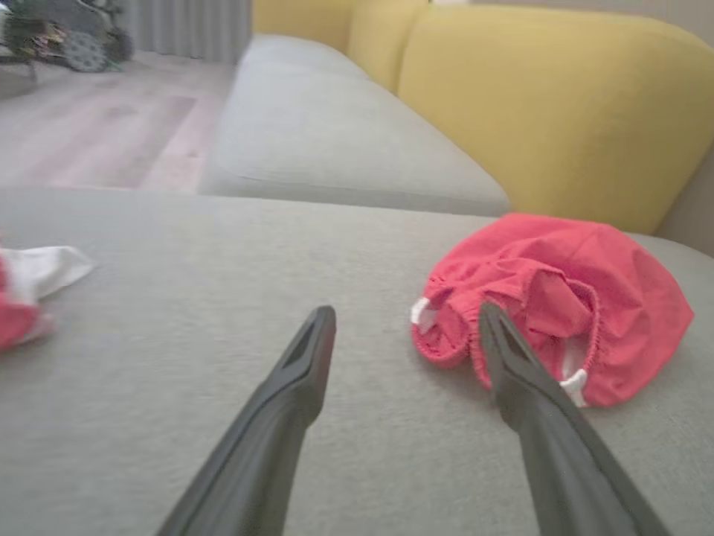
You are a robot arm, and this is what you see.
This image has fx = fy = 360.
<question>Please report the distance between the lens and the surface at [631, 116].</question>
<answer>approx. 0.55m</answer>
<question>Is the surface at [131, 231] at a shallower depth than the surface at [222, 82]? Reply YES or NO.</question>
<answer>YES</answer>
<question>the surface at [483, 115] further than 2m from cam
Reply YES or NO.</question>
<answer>NO</answer>
